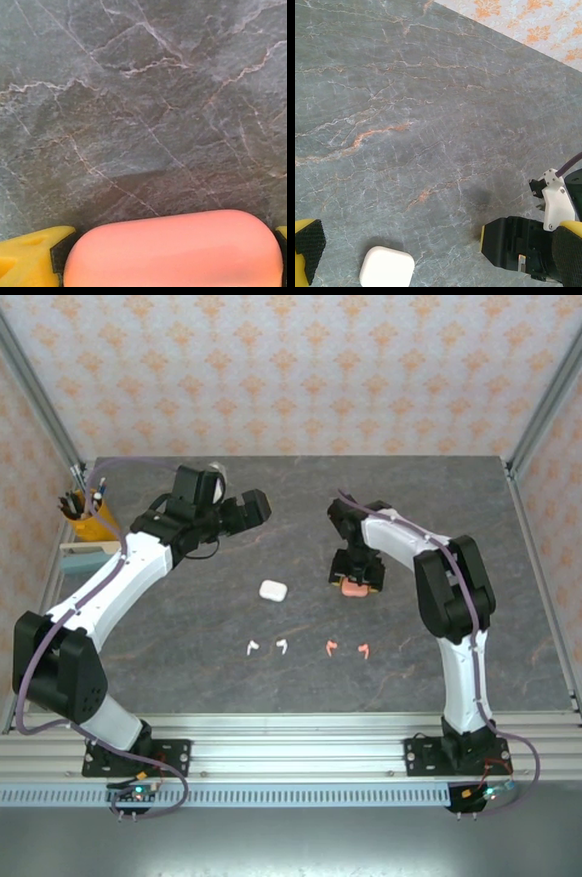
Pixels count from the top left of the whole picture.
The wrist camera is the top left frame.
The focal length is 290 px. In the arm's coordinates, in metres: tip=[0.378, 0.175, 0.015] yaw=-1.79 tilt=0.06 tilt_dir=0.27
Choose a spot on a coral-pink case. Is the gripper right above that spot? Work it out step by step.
Coral-pink case: pixel (172, 259)
Where the gripper would land: (174, 239)
Gap right in the picture ≈ 0.000 m
Gap up in the picture ≈ 0.010 m (measured parallel to the ground, though from here the point appears below the landing spot)
Picture right, in the arm's axes = (cos(yaw), sin(yaw)) = (cos(-1.79), sin(-1.79)) = (-0.217, -0.976)
Picture up, in the arm's axes = (-sin(yaw), cos(yaw)) = (0.976, -0.217)
Move = gap right × picture right + gap up × picture up = 0.000 × (-0.217, -0.976) + 0.010 × (0.976, -0.217) = (0.010, -0.002) m
Goal = tip + move = (0.378, 0.175) + (0.010, -0.002) = (0.388, 0.173) m
Length of the move = √(0.010² + (-0.002)²) = 0.010 m
Lined up (within 0.02 m)? 0.010 < 0.02, so yes
